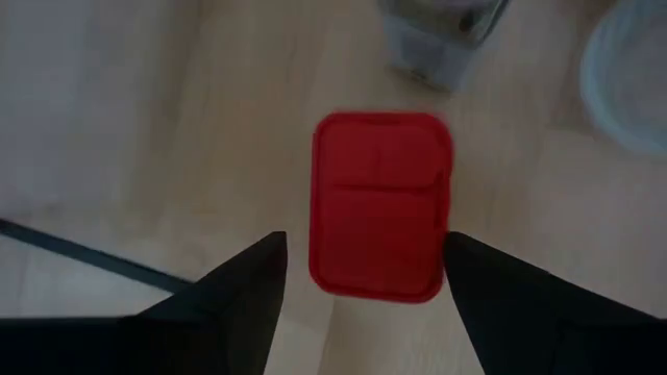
[INFO] the red paprika tin seen at column 380, row 204 camera distance: 11.3 centimetres
[INFO] depth of the spot at pixel column 567, row 209: 17.6 centimetres
[INFO] shallower of the spot at pixel column 127, row 40 and the spot at pixel column 254, row 294: the spot at pixel column 254, row 294
[INFO] closer: the spot at pixel column 373, row 200 or the spot at pixel column 262, row 148: the spot at pixel column 373, row 200
[INFO] the spot at pixel column 440, row 175 distance to camera: 10.8 centimetres
[INFO] the red paprika tin seen at column 380, row 204 to the spot at pixel column 440, row 175 straight line: 2.1 centimetres
